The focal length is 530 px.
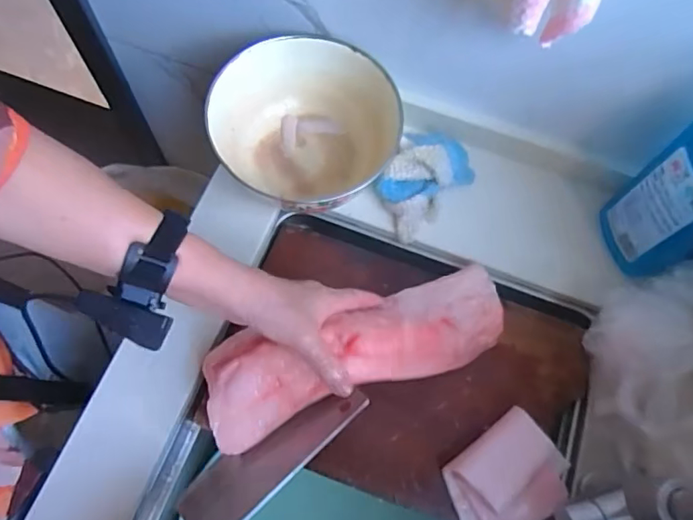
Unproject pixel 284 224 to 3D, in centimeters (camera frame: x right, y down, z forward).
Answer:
(-7.2, -4.1, 61.3)

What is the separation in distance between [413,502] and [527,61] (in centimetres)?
45.4

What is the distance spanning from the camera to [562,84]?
1.807ft

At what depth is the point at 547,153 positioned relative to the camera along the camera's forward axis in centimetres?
63.1

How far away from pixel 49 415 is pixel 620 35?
0.86 metres

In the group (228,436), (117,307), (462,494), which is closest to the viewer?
(117,307)

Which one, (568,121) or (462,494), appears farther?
(568,121)

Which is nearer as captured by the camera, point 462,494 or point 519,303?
point 462,494

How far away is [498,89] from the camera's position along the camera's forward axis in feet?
1.92

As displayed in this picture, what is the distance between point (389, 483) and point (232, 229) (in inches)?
12.48

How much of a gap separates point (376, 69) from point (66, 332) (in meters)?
0.56

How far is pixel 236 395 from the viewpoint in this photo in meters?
0.47

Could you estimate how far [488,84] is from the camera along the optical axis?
1.909ft

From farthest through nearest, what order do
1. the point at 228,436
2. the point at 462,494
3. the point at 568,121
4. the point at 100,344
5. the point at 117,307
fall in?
the point at 100,344 → the point at 568,121 → the point at 462,494 → the point at 228,436 → the point at 117,307

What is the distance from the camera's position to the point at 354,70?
1.924ft

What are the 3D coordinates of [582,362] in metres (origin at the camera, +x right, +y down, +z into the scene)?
(0.257, 0.112, 0.578)

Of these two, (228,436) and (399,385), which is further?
(399,385)

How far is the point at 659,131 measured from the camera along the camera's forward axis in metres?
0.55

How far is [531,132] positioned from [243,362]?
1.371 feet

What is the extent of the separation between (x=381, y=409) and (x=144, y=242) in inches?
11.57

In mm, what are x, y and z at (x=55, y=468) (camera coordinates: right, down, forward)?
(-267, 191, 487)

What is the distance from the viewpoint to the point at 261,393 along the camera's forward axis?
1.524ft

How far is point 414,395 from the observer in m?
0.55
